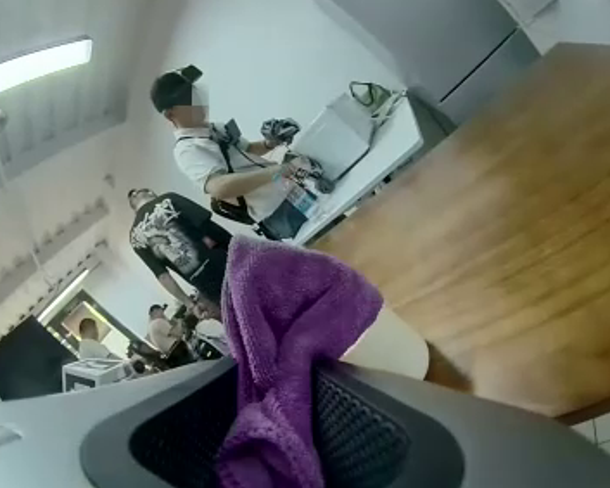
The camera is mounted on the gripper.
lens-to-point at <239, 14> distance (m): 1.54
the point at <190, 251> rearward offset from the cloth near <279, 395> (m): 1.36
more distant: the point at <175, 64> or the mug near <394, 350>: point at <175, 64>
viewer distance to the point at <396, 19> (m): 0.89
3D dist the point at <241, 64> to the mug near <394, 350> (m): 2.27
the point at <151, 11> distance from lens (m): 1.66
